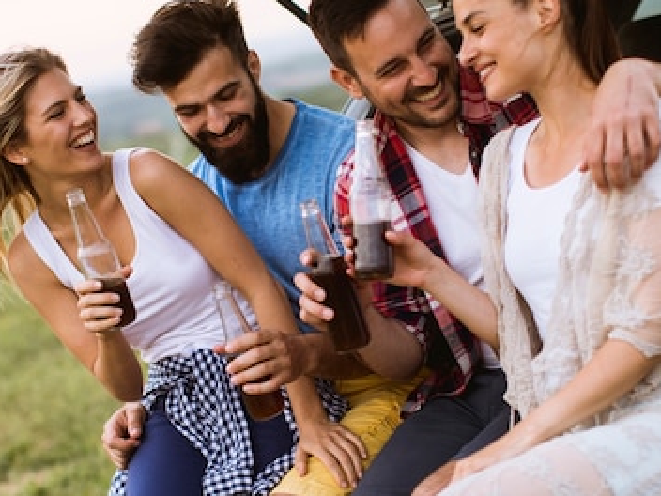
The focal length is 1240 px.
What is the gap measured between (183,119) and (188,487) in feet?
3.42

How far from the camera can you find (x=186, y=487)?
3080 mm

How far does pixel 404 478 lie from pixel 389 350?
0.41 m

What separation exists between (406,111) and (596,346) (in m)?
0.93

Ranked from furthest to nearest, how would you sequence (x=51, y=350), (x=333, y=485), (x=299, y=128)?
(x=51, y=350), (x=299, y=128), (x=333, y=485)

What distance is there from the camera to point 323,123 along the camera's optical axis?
3540mm

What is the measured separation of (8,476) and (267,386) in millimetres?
5298

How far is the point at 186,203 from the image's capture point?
3.30 metres

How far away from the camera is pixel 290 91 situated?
12.6 feet

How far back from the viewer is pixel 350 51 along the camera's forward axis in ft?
10.4

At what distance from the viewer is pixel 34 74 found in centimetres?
342

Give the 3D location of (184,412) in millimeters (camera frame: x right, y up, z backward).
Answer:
(-380, -429, -3242)

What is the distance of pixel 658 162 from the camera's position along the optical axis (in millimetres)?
2351

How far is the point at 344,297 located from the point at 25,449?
5.77 m

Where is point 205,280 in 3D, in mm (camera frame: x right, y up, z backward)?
(-338, -89, -3359)

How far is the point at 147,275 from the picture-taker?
332 cm

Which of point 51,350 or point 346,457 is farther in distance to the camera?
point 51,350

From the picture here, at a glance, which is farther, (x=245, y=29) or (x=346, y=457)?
(x=245, y=29)

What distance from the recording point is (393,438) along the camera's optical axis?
9.75 ft

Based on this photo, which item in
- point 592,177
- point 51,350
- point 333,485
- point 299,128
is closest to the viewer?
point 592,177

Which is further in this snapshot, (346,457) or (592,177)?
(346,457)

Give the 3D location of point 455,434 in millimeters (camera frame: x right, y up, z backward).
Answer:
(298, -445, -2954)

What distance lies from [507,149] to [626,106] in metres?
0.53
